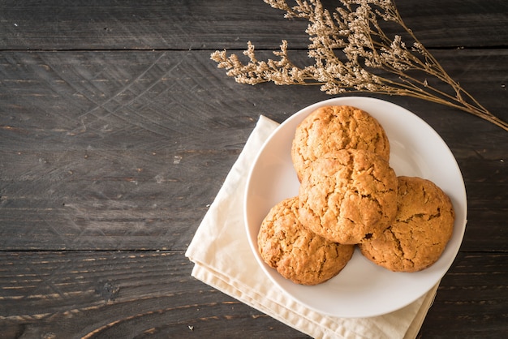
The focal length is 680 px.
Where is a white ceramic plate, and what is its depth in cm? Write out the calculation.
Pixel: (359, 272)
Opposite edges: (327, 314), (393, 105)
Apparent size = √((393 − 327)² + (314 − 105)²) = 219 px
Physical size ≈ 18.3 cm
Depth = focal length × physical size / apparent size = 680 × 18.3 / 219 = 56.8 cm
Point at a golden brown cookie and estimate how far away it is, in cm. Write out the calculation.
Pixel: (414, 228)
Opposite edges: (389, 268), (439, 188)
Apparent size = √((439 − 389)² + (268 − 188)²) = 94 px
Physical size ≈ 7.4 cm
Depth = focal length × physical size / apparent size = 680 × 7.4 / 94 = 53.5 cm
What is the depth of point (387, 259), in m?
0.53
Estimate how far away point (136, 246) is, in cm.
62.6
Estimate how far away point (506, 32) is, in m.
0.63
